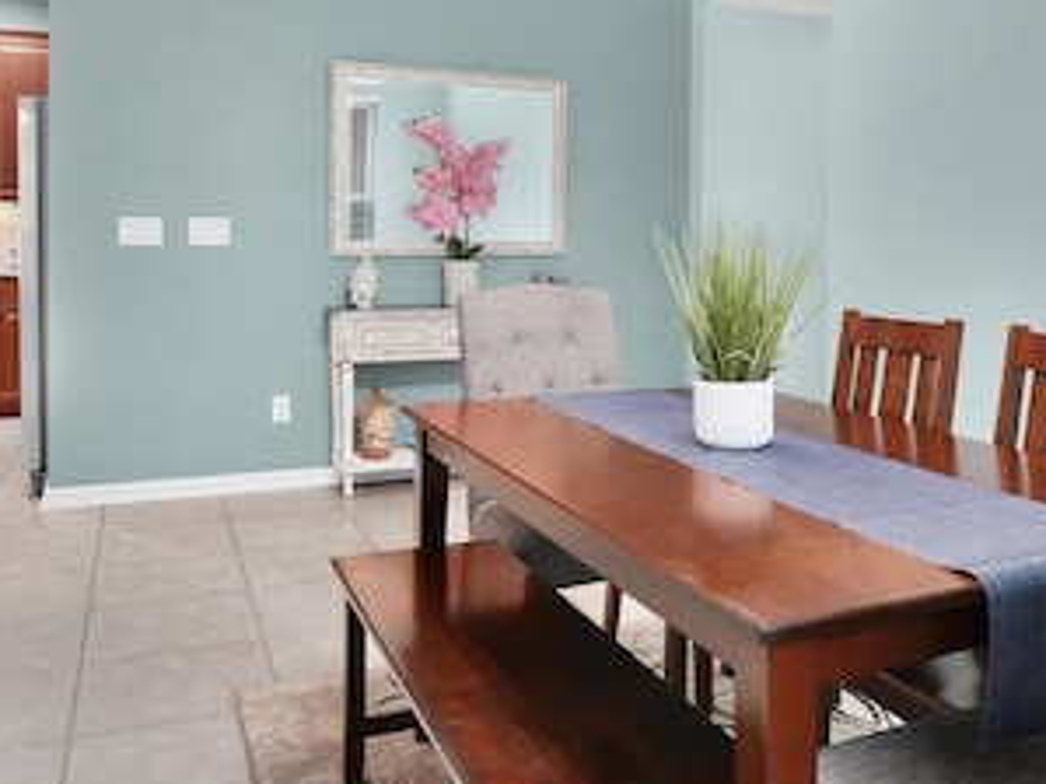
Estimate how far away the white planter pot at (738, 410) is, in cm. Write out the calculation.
Edge pixels: (692, 414), (775, 414)
True span ≈ 15.3 cm
Span in pixels = 775 − 692 = 83 px
Focal length ≈ 1040 px
Distance = focal length × true span / span in pixels = 1040 × 15.3 / 83 = 191.7 cm
